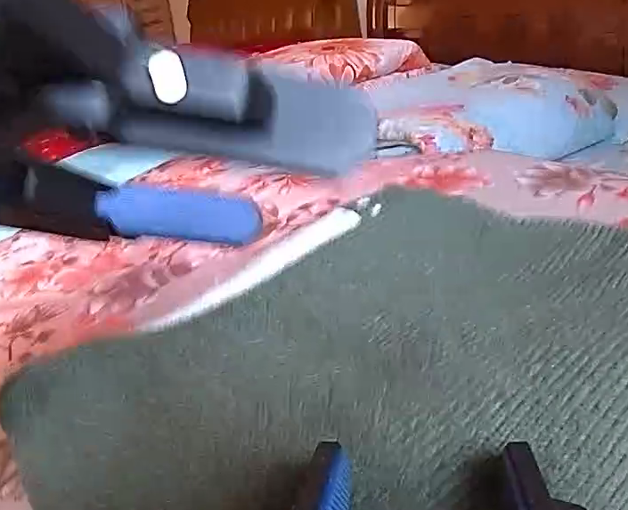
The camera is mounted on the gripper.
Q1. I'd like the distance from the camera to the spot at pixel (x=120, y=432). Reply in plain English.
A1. The camera is 16.7 cm from the spot at pixel (x=120, y=432).

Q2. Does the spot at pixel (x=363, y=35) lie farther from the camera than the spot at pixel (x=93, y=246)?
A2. yep

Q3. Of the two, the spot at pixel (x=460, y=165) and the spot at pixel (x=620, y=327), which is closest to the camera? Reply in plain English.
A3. It's the spot at pixel (x=620, y=327).

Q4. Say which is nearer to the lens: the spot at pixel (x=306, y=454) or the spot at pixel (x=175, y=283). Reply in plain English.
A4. The spot at pixel (x=306, y=454), by the look of it.

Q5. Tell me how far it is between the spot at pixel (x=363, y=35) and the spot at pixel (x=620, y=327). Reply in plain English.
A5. 250.1 cm

